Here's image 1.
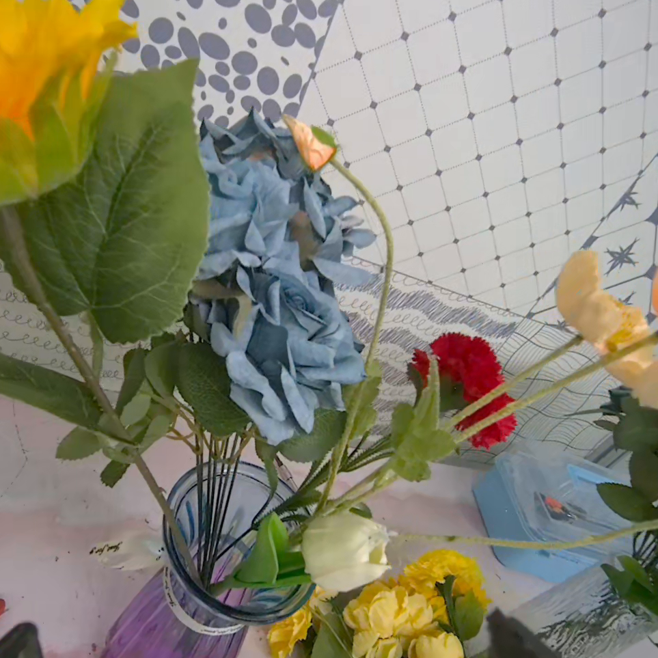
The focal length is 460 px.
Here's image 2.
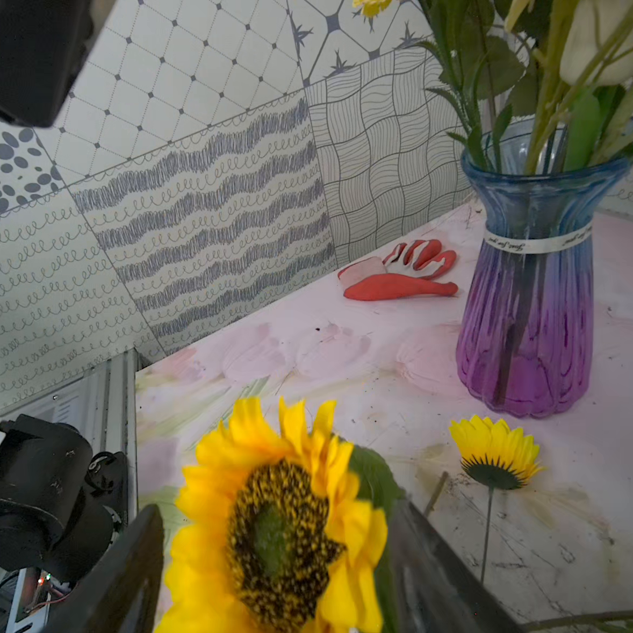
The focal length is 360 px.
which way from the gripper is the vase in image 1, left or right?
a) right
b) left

b

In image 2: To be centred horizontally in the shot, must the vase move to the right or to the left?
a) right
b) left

b

